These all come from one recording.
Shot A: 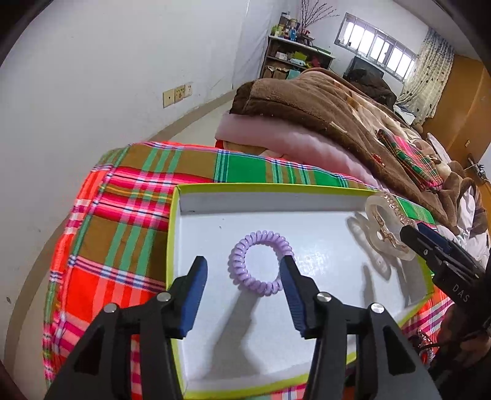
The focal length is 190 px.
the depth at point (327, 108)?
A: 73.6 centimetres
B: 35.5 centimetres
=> B: 35.5 centimetres
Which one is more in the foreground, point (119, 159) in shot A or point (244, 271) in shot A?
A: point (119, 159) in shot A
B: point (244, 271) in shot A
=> B: point (244, 271) in shot A
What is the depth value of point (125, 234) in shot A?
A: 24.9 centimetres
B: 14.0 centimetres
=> B: 14.0 centimetres
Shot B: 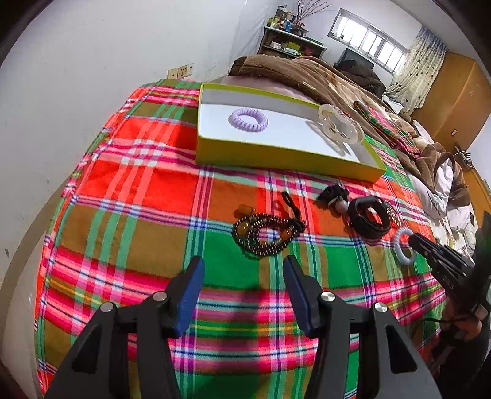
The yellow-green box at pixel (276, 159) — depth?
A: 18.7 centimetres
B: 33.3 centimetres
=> A: 18.7 centimetres
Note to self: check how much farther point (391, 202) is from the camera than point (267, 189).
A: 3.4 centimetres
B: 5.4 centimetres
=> B: 5.4 centimetres
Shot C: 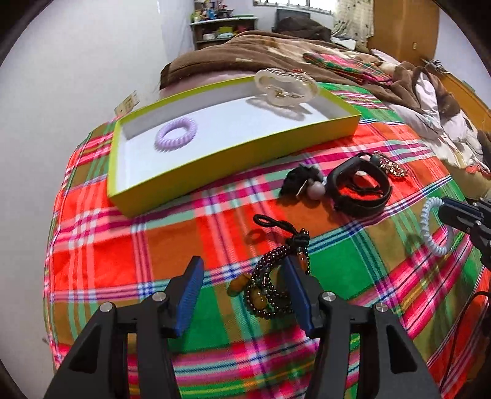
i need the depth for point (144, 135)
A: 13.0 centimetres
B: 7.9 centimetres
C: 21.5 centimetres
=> C: 21.5 centimetres
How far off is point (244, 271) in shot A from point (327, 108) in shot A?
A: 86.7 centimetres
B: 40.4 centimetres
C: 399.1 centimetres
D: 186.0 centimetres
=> B: 40.4 centimetres
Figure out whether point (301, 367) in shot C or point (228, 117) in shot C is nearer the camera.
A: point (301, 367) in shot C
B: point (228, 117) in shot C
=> A: point (301, 367) in shot C
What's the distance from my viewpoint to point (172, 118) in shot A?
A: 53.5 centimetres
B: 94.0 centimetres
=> B: 94.0 centimetres
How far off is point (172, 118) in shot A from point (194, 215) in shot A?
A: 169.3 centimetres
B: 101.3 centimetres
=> B: 101.3 centimetres
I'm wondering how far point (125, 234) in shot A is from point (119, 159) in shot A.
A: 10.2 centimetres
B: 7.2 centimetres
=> A: 10.2 centimetres
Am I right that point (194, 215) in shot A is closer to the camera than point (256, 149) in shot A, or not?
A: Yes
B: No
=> A: Yes
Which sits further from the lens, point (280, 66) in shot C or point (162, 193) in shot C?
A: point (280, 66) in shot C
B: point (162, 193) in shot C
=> A: point (280, 66) in shot C
